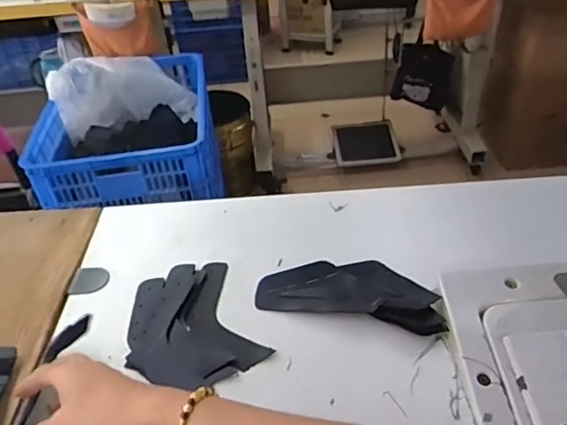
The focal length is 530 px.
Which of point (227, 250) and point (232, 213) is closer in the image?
point (227, 250)

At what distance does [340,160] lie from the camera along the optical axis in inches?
113.87

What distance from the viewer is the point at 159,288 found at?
24.27 inches

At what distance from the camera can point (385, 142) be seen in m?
2.90

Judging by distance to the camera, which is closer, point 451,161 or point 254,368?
point 254,368

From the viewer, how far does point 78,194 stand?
4.552 feet

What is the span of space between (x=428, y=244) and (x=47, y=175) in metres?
0.94

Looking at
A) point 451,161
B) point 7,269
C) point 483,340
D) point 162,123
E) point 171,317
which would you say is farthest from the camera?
point 451,161

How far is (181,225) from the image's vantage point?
0.72 m

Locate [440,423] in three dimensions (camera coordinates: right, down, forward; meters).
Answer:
(0.141, 0.190, 0.467)

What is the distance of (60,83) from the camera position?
1.73 metres

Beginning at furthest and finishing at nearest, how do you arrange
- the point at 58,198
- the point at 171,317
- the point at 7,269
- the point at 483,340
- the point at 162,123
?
the point at 162,123, the point at 58,198, the point at 7,269, the point at 171,317, the point at 483,340

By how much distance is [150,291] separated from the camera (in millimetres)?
616

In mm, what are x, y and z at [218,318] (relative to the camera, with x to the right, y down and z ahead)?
(-71, 116, 583)

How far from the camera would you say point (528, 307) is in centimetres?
53.8

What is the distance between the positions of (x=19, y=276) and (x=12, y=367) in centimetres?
14.2

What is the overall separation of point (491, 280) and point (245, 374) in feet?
0.93

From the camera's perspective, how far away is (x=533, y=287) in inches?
21.95

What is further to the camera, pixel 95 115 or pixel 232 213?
pixel 95 115

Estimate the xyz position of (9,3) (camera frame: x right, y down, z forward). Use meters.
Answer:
(-0.977, -0.747, 1.961)

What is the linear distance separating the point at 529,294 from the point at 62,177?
1.16 metres

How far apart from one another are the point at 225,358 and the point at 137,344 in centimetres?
9.5

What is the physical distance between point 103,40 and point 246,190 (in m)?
1.07
